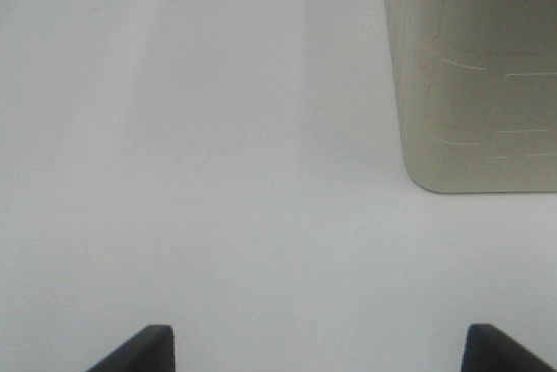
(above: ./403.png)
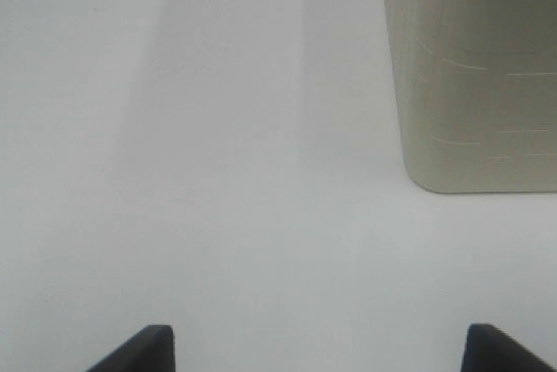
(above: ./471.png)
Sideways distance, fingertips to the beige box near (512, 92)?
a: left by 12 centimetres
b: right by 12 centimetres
b
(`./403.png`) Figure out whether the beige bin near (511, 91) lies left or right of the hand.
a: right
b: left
a
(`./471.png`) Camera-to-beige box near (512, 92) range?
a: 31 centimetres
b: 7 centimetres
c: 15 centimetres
a
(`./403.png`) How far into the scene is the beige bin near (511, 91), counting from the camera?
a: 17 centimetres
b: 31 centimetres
b
